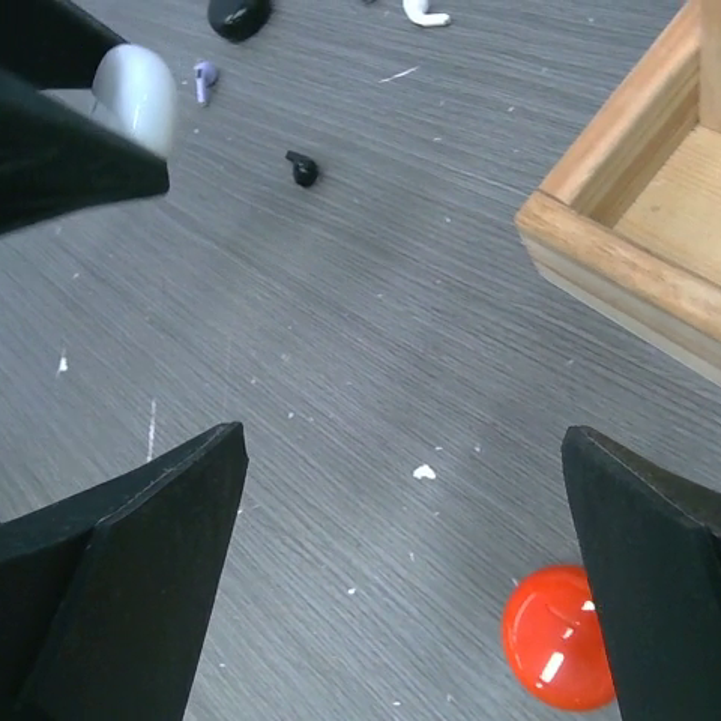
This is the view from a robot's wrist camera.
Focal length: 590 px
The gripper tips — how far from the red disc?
The red disc lies roughly 11.3 centimetres from the fingertips.
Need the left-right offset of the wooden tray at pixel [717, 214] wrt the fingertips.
The sideways correction needed to align the end effector with the wooden tray is 13.1 centimetres right.
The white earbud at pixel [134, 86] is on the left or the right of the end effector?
In this image, the white earbud at pixel [134, 86] sits on the gripper's left.
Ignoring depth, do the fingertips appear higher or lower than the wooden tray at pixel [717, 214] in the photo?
The fingertips are lower in the photo.
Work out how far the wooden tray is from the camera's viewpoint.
The estimated depth of the wooden tray from the camera is 24.7 centimetres.
